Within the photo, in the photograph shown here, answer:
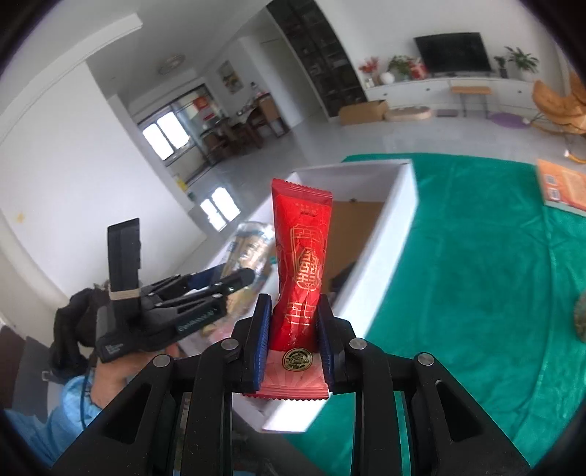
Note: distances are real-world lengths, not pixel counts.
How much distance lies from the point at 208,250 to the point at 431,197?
6.547 ft

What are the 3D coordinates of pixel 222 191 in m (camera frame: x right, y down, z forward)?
(-0.995, -0.747, 3.138)

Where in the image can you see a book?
(564, 187)

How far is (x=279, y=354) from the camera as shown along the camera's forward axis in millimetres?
89

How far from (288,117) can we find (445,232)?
4.294 meters

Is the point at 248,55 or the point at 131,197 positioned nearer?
the point at 131,197

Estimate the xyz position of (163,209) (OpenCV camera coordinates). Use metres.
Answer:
(-1.172, -0.306, 1.833)

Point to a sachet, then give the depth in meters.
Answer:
(300, 264), 0.103 meters

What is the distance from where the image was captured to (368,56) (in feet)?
6.691

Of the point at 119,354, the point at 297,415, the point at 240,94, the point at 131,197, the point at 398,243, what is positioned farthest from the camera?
the point at 240,94

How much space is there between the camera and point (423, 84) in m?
1.771

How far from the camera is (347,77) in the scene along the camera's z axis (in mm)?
2429

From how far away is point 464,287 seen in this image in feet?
0.818

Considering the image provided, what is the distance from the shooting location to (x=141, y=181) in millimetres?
1613

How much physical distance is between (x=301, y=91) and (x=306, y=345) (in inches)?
187.30

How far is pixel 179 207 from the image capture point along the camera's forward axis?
1.961 m

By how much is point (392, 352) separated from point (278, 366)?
0.232 meters

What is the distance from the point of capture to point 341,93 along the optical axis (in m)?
2.706

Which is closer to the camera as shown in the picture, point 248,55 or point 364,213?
point 364,213
